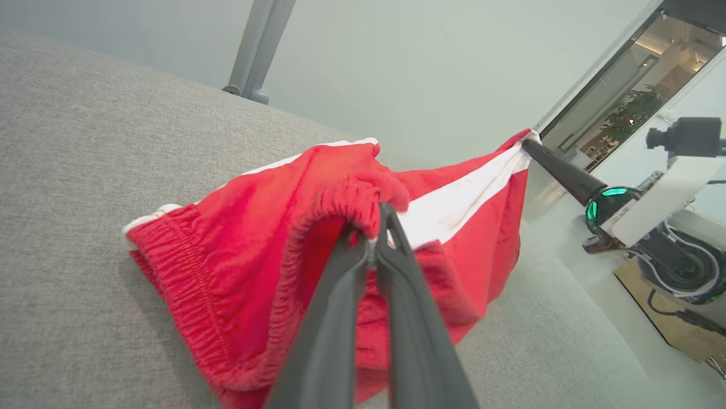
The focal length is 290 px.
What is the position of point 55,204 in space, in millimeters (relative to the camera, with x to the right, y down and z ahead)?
(-161, 0, 143)

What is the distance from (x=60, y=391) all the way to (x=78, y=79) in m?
0.230

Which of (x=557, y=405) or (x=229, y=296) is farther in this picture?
(x=557, y=405)

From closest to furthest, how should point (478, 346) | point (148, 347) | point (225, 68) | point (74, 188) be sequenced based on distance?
point (148, 347)
point (74, 188)
point (478, 346)
point (225, 68)

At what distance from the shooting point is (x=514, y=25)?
2.492 ft

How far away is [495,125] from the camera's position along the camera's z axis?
3.310ft

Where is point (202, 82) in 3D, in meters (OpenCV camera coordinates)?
(-0.333, -0.254, 0.586)

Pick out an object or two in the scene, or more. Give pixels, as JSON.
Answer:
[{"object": "leafy plant", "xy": [631, 115]}]

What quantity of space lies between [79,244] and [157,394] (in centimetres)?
8.3

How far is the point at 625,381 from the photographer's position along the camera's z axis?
1.146 ft

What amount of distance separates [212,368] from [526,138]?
0.324 m

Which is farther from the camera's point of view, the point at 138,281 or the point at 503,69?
the point at 503,69

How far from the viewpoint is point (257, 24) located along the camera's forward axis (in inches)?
21.75

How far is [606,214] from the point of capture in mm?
226

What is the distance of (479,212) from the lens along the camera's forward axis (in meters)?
0.238

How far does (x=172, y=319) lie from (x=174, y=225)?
1.81 inches

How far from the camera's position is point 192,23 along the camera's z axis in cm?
51.0

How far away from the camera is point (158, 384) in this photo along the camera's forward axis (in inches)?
4.73
